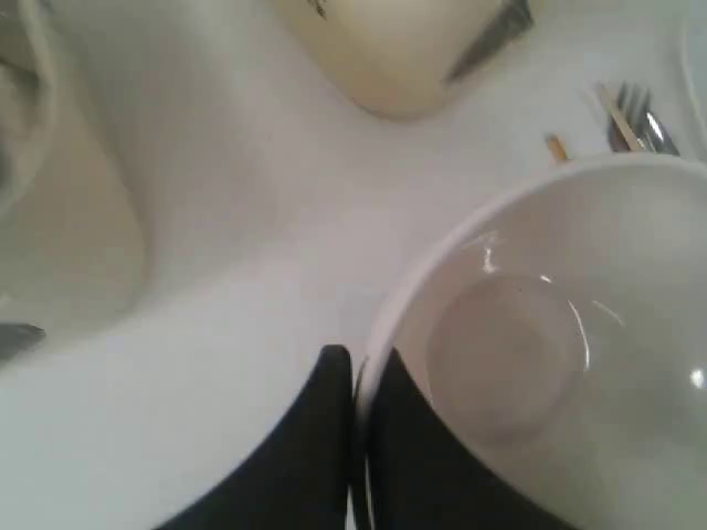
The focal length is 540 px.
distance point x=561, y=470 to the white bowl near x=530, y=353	32 millimetres
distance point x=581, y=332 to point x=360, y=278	172 millimetres
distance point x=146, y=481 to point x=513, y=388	203 millimetres
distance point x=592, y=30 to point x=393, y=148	180 millimetres
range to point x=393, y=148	351 millimetres
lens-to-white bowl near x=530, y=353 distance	156 millimetres
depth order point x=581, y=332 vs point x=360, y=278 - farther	point x=360, y=278
